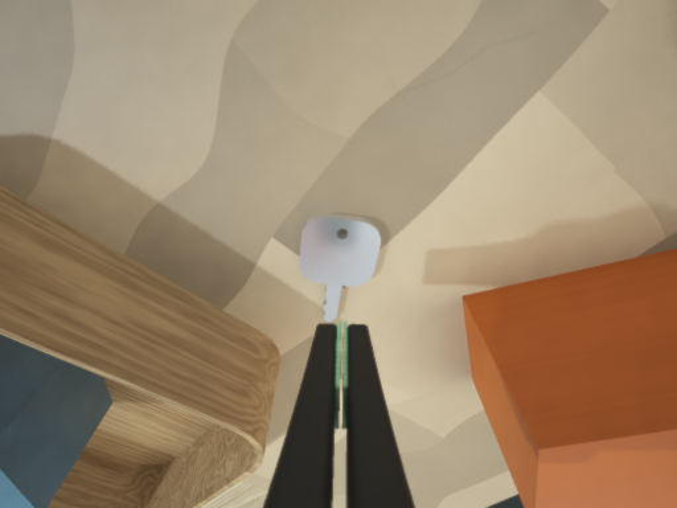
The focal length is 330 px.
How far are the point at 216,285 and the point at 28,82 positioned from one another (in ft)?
0.259

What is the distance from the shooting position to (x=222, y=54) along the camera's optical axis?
8.6 centimetres

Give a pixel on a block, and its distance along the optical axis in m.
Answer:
(583, 382), 0.090 m

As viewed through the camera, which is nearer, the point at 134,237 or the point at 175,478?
the point at 134,237

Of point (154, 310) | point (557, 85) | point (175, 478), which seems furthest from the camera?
point (175, 478)

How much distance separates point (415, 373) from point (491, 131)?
0.111 m

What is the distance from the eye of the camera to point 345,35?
83 mm

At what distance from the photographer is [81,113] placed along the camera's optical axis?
93 millimetres

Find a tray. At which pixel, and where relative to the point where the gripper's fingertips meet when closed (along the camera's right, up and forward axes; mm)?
[144, 352], offset (-61, -6, 8)

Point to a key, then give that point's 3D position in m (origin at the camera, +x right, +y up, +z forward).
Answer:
(337, 254), at (0.000, 0.000, 0.115)

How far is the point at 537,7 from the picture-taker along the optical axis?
0.081 meters

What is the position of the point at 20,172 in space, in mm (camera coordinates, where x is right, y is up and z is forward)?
(-100, 25, 102)

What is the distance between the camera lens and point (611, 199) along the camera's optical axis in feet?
0.355

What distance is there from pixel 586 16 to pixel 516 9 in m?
0.018

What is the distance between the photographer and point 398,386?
0.529ft

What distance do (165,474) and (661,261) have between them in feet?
0.837

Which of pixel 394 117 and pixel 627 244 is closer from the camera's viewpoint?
pixel 394 117

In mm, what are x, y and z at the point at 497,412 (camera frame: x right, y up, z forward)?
(57, -57, 118)

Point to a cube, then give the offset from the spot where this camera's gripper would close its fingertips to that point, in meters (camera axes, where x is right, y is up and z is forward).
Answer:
(42, 421), offset (-0.108, -0.036, 0.026)

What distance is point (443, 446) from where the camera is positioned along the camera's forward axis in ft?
0.628

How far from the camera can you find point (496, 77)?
8.9cm
